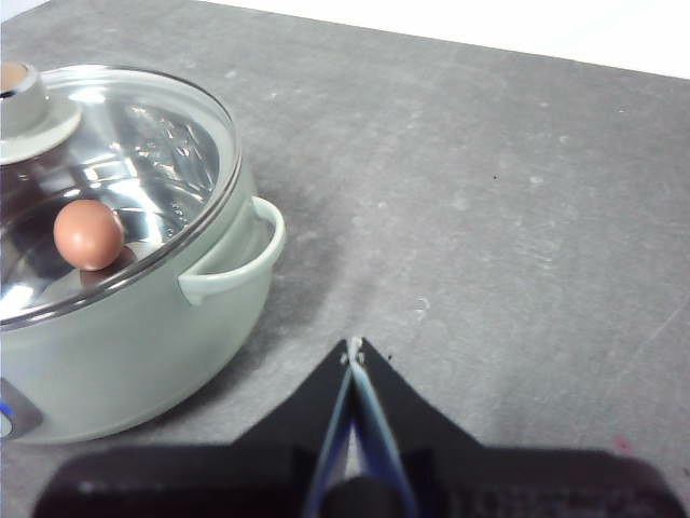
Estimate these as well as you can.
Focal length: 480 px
Operator: How far away from the viewer does the spot at pixel (346,127) sit, in mm?
Robot: Roughly 555 mm
Operator: Please report the distance between the lens and the pot at pixel (130,323). In mm, please.
Robot: Roughly 244 mm
Operator: Could you work out the distance between the pot at pixel (130,323) and the spot at pixel (526,201), in mm?
Robot: Roughly 364 mm
Operator: Give me the depth of the spot at pixel (526,201). In mm, please.
Robot: Roughly 464 mm
Operator: At what distance from the camera does the spot at pixel (111,423) appear, in mm?
Robot: Roughly 280 mm
Operator: Which is the far one, the spot at pixel (115,307) or the spot at pixel (370,477)?
Robot: The spot at pixel (115,307)
Operator: Is the spot at pixel (115,282) nearer to the camera than the spot at pixel (628,325), or the other way round?
Robot: The spot at pixel (115,282)
Operator: Can you estimate how far the spot at pixel (370,477) is from the spot at pixel (628,325), in mm?
Robot: Roughly 335 mm
